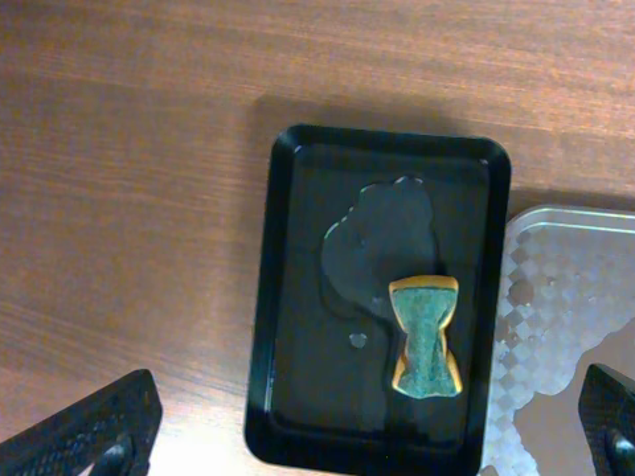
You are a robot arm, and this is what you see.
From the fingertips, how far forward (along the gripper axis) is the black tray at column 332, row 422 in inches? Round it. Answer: ~8 inches
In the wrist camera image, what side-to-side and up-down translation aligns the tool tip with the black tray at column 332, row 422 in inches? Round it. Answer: 1 inch to the left, 9 inches down
